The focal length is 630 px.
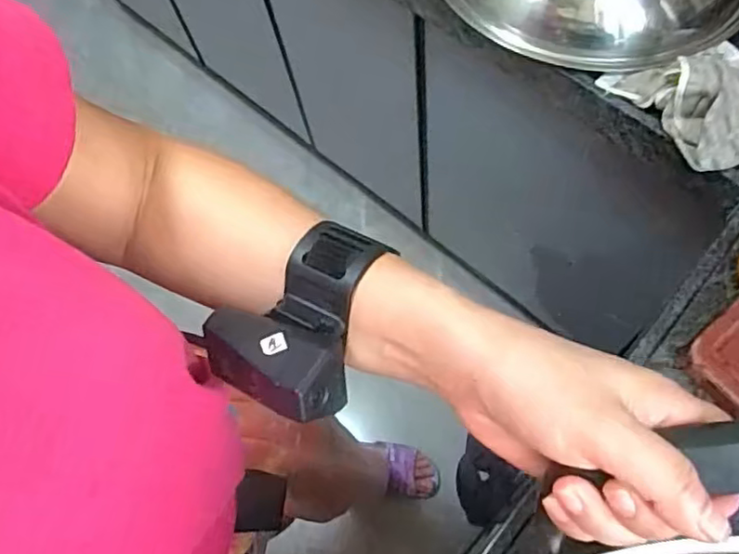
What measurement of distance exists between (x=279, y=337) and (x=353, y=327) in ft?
0.11

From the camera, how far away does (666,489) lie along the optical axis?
0.690ft

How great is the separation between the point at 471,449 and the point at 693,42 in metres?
0.85

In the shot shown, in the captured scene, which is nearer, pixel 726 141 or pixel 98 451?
pixel 98 451

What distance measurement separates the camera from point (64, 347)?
0.21 meters

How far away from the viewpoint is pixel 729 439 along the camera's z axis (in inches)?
8.82

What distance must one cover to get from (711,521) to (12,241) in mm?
249

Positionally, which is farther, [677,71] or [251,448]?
[677,71]

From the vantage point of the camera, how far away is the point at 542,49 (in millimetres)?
606

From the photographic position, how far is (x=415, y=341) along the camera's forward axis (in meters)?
0.26

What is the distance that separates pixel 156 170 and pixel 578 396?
0.739 ft

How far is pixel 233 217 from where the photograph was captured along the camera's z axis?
0.31 m

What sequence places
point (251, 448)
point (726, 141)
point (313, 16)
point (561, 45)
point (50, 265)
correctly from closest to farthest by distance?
point (50, 265), point (251, 448), point (726, 141), point (561, 45), point (313, 16)

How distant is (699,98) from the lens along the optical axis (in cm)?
53.9

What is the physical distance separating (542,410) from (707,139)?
1.389 feet

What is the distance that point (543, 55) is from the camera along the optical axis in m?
0.60

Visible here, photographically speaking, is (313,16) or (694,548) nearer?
(694,548)

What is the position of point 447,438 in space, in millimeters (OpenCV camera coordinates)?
(150, 310, 1200)

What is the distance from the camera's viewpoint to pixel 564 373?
8.99 inches

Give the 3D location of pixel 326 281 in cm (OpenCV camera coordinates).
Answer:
(-1.9, 0.2, 27.9)

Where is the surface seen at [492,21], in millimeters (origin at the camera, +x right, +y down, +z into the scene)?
(127, -263, 642)

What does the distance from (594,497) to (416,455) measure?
101.7 centimetres

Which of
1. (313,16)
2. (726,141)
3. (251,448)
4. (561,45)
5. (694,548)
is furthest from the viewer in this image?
(313,16)
